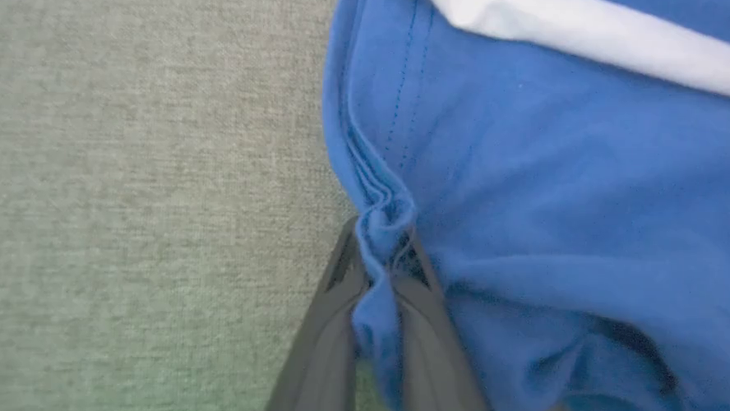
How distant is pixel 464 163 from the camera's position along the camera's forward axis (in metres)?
0.11

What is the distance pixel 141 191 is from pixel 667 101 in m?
0.15

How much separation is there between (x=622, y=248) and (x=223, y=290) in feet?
0.33

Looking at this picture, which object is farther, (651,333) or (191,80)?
(191,80)

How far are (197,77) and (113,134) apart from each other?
0.03 metres

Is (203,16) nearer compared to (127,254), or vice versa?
(127,254)

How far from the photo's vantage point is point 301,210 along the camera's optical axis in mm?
103

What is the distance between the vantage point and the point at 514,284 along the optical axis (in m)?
0.09

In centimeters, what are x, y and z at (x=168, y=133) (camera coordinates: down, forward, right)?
(-1.9, 10.7, -5.1)

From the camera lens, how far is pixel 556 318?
88 mm

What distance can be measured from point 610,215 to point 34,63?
0.525ft

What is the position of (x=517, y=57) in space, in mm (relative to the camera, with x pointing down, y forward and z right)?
(-46, 120, 47)

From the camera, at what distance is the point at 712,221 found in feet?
0.35

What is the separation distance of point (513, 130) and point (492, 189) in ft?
0.07

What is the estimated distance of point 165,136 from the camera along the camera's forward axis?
0.11 m

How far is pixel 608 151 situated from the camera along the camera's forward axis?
4.24 inches

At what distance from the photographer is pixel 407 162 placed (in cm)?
10.4

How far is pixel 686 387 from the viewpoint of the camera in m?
0.09

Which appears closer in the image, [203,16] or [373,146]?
[373,146]

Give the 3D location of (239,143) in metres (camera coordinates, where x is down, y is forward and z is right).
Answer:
(-0.016, 0.108, -0.033)

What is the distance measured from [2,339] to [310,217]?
6.8 cm
